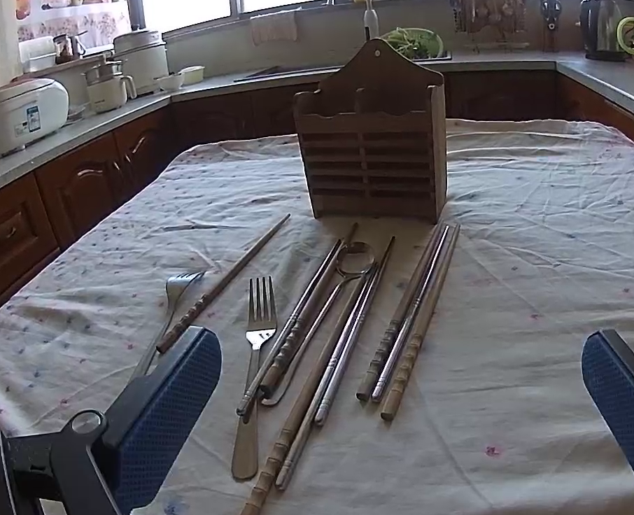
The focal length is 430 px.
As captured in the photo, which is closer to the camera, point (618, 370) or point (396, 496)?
point (618, 370)

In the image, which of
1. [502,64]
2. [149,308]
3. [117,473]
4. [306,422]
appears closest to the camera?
[117,473]

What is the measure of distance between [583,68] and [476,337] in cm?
105.3

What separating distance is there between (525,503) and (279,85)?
144.7cm

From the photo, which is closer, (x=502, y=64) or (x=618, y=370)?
(x=618, y=370)

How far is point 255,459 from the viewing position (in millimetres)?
223

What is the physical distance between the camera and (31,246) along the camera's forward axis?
1.00 metres

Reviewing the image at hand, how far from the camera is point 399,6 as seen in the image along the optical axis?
63.54 inches

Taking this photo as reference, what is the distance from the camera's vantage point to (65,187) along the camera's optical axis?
111.0 cm

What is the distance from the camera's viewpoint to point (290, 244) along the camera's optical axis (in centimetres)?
43.0

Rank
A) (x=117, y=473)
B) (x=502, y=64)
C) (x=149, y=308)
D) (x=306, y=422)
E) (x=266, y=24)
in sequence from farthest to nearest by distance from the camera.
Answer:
(x=266, y=24) > (x=502, y=64) > (x=149, y=308) > (x=306, y=422) > (x=117, y=473)

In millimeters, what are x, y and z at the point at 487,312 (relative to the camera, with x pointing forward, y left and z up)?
(291, -120, -42)

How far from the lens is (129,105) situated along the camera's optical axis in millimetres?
1535

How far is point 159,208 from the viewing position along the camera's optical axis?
1.915 feet

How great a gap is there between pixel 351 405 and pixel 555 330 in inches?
5.69

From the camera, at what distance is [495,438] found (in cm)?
20.1

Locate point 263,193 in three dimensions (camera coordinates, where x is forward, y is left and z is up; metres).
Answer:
(0.564, 0.072, 0.083)

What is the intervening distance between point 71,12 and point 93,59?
31.7 centimetres

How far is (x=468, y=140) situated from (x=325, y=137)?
291mm

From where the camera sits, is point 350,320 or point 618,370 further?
point 350,320

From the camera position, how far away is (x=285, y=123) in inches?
58.02

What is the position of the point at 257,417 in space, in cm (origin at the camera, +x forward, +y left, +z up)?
(25.0, 3.9, -9.7)

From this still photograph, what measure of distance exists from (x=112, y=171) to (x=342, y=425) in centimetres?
132.1
